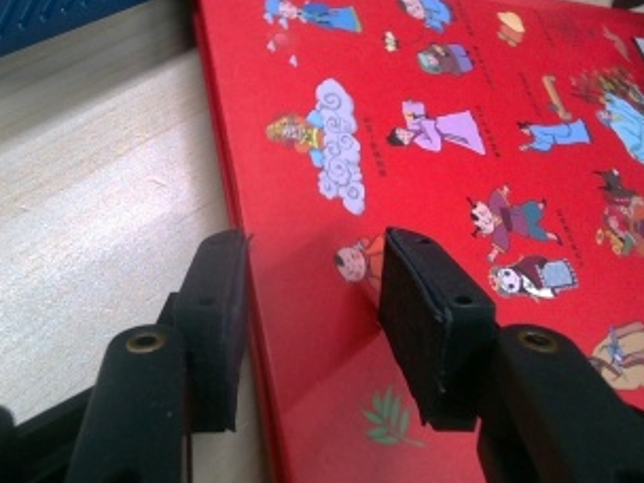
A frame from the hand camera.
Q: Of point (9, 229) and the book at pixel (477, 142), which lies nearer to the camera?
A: Point (9, 229).
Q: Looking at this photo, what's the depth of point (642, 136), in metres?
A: 0.192m.
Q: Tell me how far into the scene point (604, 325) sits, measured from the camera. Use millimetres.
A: 134mm.
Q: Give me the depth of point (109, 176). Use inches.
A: 4.7in.
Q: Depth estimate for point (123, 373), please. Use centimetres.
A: 5.9cm.
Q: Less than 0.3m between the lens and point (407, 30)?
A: Yes.
